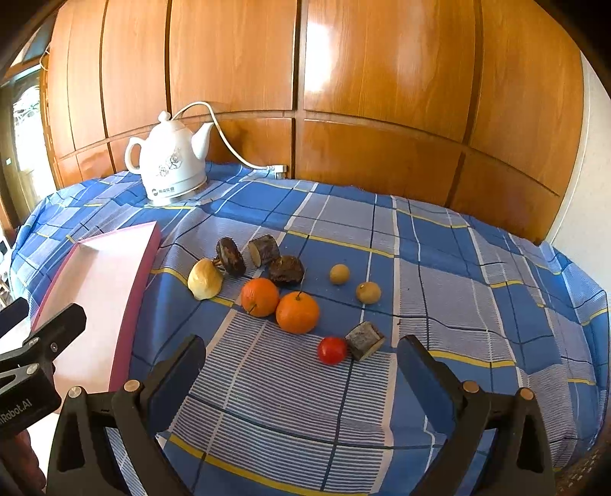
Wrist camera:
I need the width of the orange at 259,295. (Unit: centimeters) About 3.9cm
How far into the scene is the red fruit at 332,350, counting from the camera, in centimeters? About 19.5cm
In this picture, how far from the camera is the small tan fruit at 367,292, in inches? About 10.0in
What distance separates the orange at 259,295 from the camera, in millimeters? About 225mm
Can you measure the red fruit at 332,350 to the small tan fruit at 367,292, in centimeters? About 8.8cm
